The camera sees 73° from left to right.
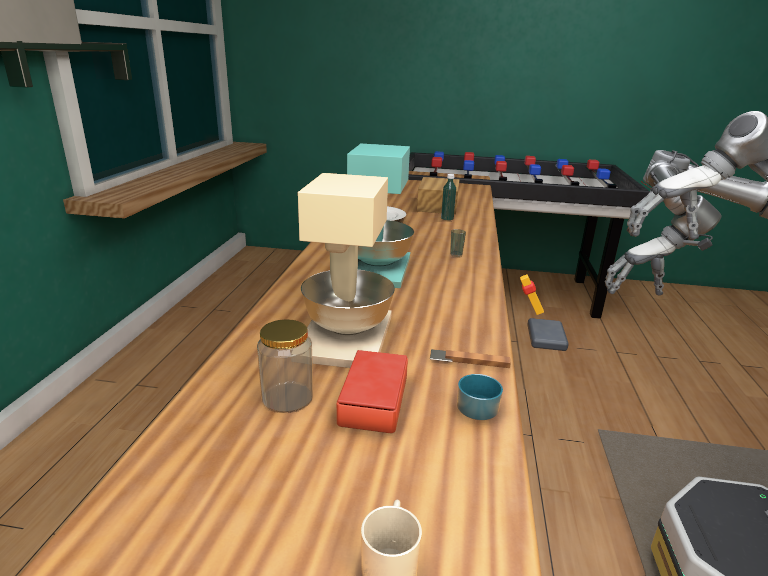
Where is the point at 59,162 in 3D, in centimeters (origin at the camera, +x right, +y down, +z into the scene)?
(-159.0, -61.5, 253.2)

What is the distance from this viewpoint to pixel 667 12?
3493 millimetres

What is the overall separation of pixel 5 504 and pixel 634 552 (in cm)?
239.3

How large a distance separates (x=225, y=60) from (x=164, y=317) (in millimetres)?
2046

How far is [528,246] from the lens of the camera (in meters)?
4.298

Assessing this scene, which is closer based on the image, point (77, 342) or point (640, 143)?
point (77, 342)

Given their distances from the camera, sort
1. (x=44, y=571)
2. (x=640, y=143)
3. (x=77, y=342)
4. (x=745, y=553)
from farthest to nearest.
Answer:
(x=640, y=143), (x=77, y=342), (x=745, y=553), (x=44, y=571)

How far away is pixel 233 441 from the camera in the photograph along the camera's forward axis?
1.068 m

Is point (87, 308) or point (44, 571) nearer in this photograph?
point (44, 571)

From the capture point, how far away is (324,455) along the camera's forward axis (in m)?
1.040

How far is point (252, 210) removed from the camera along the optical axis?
4.557 metres

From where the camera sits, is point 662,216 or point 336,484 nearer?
point 336,484

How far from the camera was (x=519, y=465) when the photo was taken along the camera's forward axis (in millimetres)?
1033

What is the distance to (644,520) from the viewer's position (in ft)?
6.626

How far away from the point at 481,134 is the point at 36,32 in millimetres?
2873

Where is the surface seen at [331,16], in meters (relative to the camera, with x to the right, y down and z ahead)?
(-0.389, -2.010, 3.827)

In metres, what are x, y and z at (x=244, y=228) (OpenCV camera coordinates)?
(-1.252, -0.534, 4.640)

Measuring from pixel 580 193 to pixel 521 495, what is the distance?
2621 mm

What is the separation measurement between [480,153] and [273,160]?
5.608ft

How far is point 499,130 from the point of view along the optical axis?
3.965 meters

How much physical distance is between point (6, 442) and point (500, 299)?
2.235 metres

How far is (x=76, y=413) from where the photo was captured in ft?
8.224

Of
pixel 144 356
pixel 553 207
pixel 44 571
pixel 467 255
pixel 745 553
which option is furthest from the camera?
pixel 553 207
